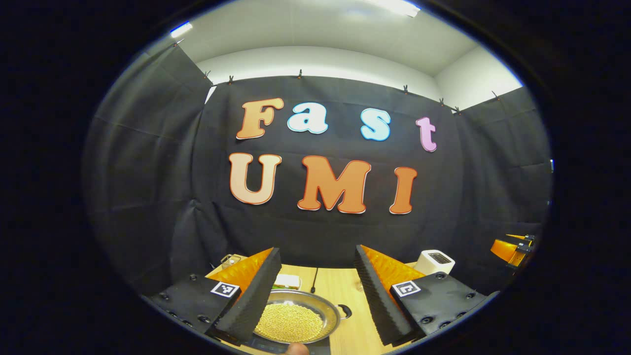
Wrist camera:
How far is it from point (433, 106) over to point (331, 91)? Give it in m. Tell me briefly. My estimate is 0.847 meters.
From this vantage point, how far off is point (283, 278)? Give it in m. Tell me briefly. That's 0.569 meters.
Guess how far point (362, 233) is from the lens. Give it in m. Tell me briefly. Its depth is about 0.831 meters.
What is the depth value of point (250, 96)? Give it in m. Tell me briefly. I'd estimate 0.856 meters.
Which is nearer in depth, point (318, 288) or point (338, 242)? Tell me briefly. Point (318, 288).
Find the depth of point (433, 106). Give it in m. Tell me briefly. Looks like 0.867 meters.
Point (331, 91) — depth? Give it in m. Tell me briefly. The camera is 0.864 meters from point (331, 91).
